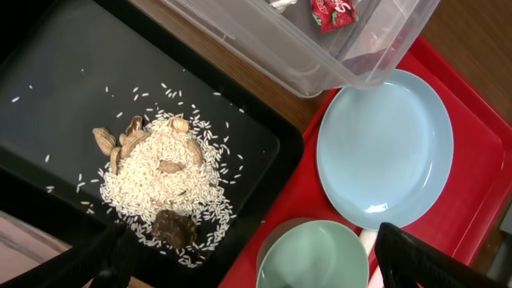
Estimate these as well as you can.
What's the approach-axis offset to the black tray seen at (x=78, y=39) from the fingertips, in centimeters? about 18cm
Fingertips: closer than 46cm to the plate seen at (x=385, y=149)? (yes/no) yes
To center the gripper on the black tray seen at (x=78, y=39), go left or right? left
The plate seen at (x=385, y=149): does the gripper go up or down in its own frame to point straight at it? down
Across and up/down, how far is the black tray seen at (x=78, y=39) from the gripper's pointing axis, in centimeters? 16cm to the left / 6cm up
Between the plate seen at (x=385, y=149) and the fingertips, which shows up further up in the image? the plate seen at (x=385, y=149)
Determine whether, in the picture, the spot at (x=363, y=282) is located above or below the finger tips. below
